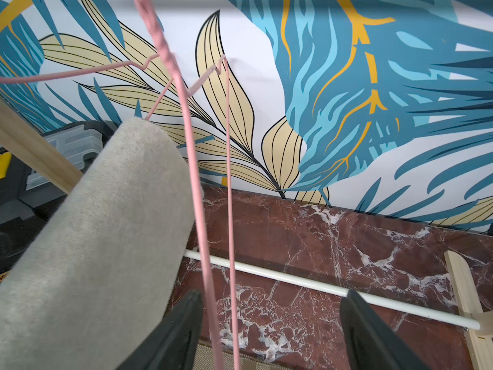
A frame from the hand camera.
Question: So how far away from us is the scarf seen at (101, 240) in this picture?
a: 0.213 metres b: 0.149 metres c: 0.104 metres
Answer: a

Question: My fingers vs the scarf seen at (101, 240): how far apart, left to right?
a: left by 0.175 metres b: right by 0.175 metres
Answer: a

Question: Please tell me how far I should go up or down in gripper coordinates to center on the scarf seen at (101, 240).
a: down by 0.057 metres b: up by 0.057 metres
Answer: a

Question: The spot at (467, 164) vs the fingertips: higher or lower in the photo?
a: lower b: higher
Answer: b

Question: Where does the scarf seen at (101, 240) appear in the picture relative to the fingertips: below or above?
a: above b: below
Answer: a

